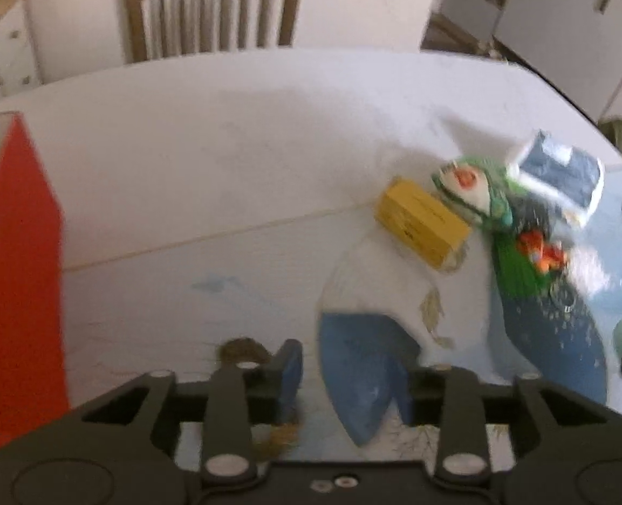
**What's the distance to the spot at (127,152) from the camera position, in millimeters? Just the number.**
334

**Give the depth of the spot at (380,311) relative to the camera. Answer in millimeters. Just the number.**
266

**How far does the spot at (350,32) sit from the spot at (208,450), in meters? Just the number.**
1.307

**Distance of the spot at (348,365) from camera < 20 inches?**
yes

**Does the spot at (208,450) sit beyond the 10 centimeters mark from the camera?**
no

